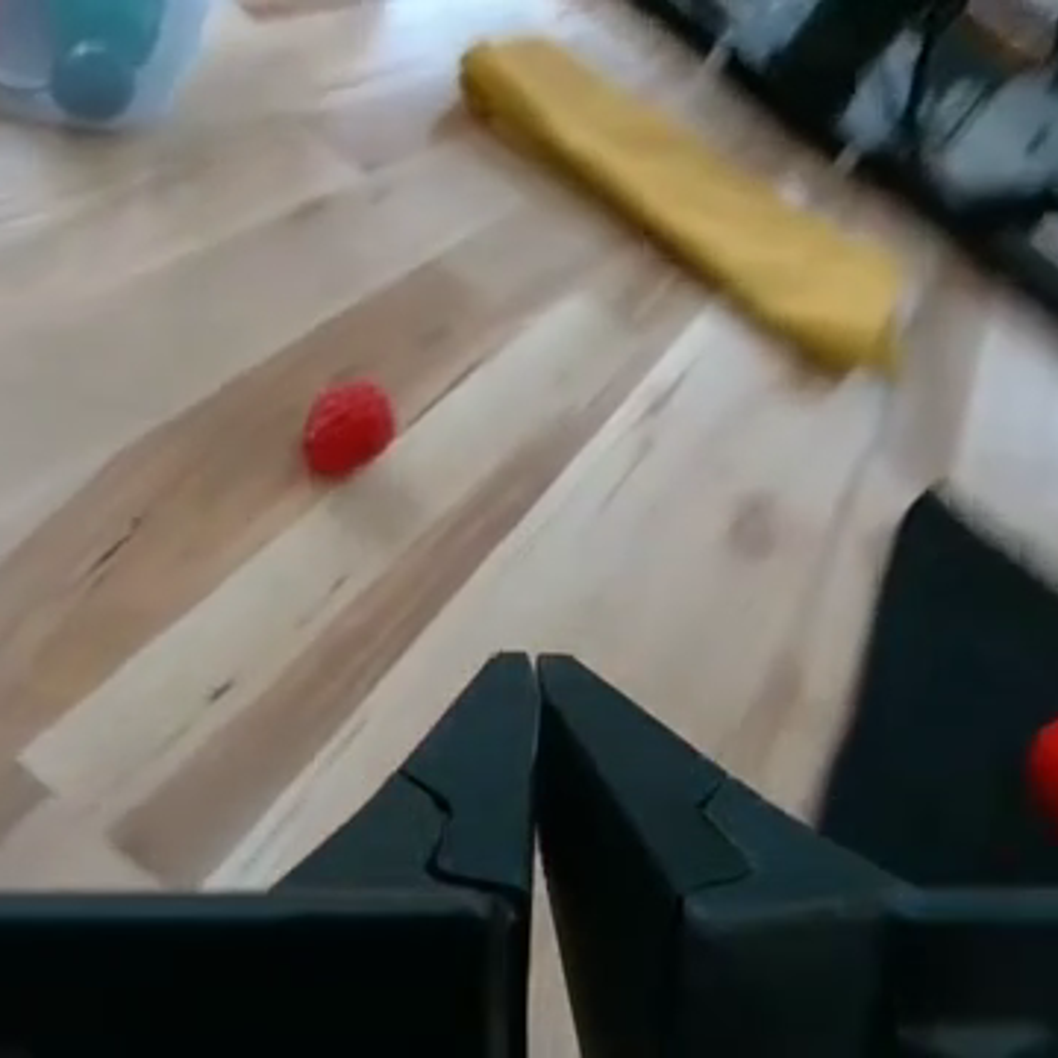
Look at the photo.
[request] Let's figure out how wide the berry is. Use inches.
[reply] 1.2
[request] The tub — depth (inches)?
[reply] 11.1
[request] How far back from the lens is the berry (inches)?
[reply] 10.1
